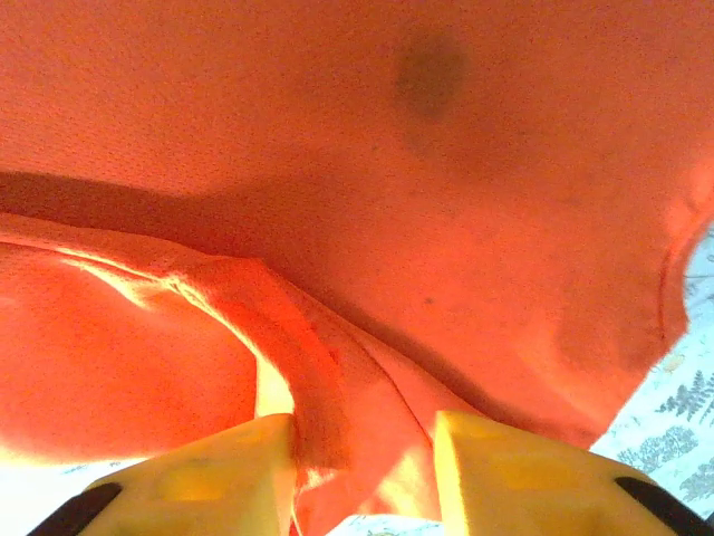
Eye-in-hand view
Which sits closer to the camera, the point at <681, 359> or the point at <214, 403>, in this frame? the point at <214, 403>
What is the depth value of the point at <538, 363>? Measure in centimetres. around 17.7 cm
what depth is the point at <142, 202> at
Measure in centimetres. around 11.1 cm
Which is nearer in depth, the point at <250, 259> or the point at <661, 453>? the point at <250, 259>
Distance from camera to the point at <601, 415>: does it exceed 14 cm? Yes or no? yes
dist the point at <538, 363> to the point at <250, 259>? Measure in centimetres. around 12.3 cm
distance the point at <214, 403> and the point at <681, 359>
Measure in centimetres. around 23.0 cm
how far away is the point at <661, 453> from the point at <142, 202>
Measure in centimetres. around 32.2 cm
